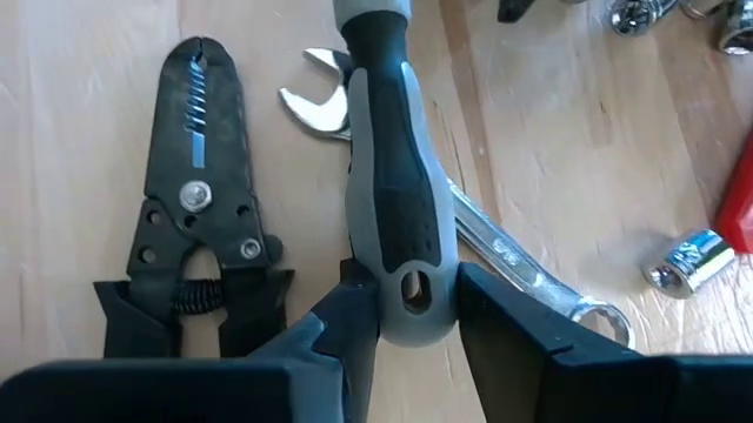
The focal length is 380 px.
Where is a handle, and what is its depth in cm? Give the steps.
Position in the image: (394, 200)
Endpoints: (348, 175), (441, 168)
Span in pixels = sqrt((441 - 348)^2 + (175 - 168)^2) = 93 px
Physical span ≈ 2.5 cm
Depth = focal length * physical span / span in pixels = 380 * 2.5 / 93 = 10.2 cm
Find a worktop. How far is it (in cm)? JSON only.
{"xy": [106, 118], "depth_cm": 11.5}
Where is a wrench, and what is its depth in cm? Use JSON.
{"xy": [518, 264], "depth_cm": 12.5}
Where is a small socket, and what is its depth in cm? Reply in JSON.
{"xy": [688, 259], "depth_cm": 12.4}
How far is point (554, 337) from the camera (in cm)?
6.3
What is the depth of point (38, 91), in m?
0.113
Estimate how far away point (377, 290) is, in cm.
9.5
